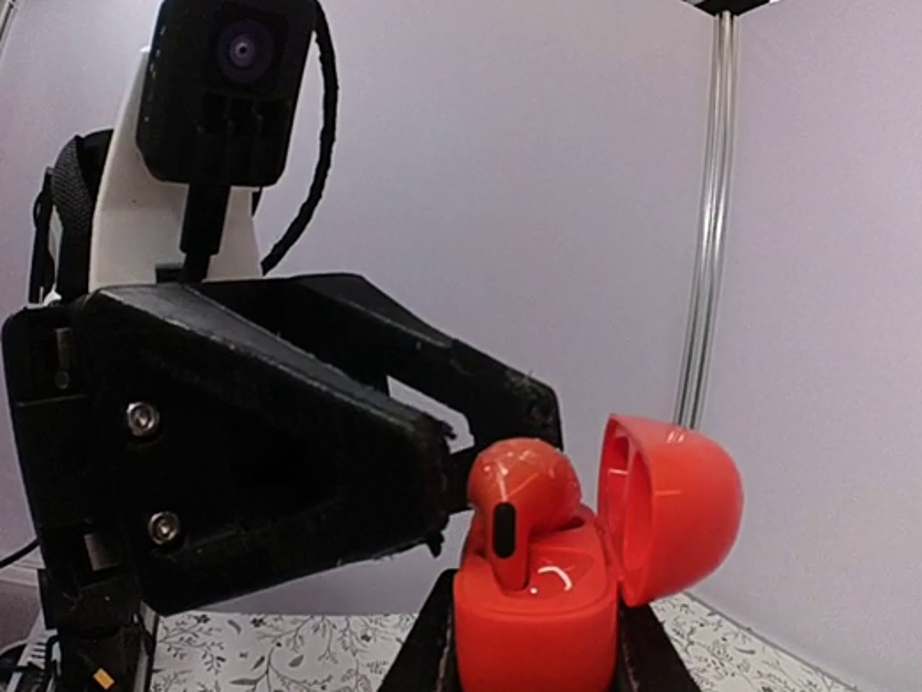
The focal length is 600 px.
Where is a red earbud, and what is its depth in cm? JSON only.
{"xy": [521, 481], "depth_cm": 7.8}
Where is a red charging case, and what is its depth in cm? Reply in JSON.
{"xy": [537, 646], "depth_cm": 6.3}
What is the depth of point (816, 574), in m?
0.639
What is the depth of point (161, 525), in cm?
9.2
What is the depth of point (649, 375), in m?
0.887
